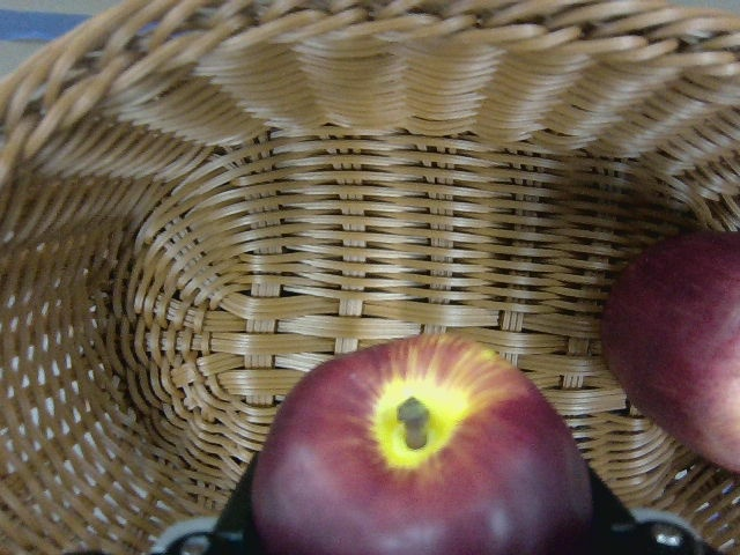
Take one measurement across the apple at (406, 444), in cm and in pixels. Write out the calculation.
True size ~ 6.9 cm
Edges: (265, 444), (575, 444)
Size in the image = 575 - 265 = 310 px
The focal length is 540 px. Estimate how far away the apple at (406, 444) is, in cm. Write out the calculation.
Depth = focal length * true size / size in the image = 540 * 6.9 / 310 = 12.0 cm
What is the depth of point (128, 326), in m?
0.207
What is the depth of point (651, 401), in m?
0.181
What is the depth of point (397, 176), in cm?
20.1
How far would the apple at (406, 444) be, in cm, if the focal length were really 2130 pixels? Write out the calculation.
Depth = focal length * true size / size in the image = 2130 * 6.9 / 310 = 47.4 cm
